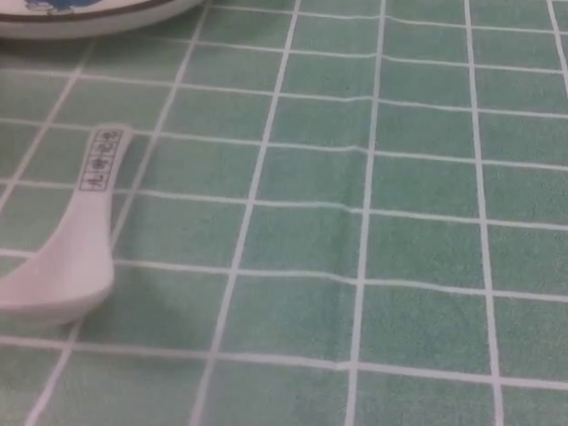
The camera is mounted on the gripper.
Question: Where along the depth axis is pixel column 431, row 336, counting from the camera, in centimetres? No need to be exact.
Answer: That's 28 cm.

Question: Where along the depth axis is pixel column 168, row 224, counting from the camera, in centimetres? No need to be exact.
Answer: That's 33 cm.

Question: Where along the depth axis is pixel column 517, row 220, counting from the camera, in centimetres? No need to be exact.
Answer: That's 32 cm.

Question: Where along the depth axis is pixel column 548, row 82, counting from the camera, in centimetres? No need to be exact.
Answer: That's 40 cm.

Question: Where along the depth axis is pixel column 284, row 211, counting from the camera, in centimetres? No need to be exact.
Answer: That's 33 cm.

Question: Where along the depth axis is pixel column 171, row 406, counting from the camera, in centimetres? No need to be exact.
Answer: That's 26 cm.

